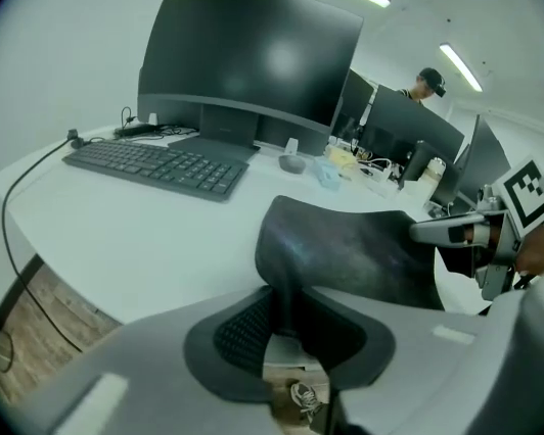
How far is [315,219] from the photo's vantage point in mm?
202

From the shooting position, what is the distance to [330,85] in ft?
0.85

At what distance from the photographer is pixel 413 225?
0.514 feet

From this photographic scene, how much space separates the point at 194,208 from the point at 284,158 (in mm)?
266

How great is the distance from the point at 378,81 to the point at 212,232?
12.018 feet

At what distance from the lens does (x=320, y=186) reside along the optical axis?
0.34 metres

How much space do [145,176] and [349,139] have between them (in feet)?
3.16

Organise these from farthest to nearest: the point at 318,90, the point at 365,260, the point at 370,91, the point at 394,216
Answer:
1. the point at 370,91
2. the point at 318,90
3. the point at 394,216
4. the point at 365,260

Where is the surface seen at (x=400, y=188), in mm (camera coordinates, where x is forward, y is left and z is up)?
(552, -573, 128)

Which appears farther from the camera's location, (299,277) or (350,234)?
(350,234)

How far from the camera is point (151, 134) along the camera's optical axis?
393mm

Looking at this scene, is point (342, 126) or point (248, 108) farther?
point (342, 126)

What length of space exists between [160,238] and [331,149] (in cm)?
65.7

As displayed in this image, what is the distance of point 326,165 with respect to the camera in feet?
1.22

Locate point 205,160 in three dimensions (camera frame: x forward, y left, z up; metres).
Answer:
(0.256, 0.121, 0.100)

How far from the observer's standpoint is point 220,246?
0.475 feet

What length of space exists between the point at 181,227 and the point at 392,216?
0.27 m

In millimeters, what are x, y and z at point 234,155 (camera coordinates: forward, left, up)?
(348, 90, 147)

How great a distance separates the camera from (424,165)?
47.0 centimetres

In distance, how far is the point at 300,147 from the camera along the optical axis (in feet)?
1.72

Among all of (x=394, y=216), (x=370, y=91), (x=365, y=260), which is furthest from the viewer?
(x=370, y=91)

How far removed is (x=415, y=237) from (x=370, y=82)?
3415 millimetres

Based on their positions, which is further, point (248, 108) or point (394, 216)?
point (248, 108)
